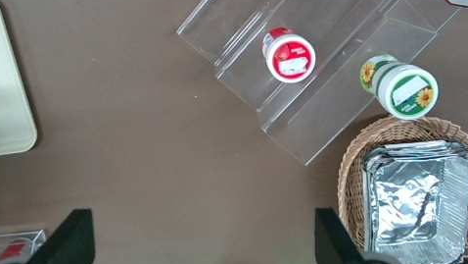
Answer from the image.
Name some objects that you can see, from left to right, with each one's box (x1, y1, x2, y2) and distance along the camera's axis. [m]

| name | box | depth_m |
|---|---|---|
| white jar | [262, 27, 315, 83] | 0.391 |
| white jar | [371, 60, 439, 120] | 0.382 |

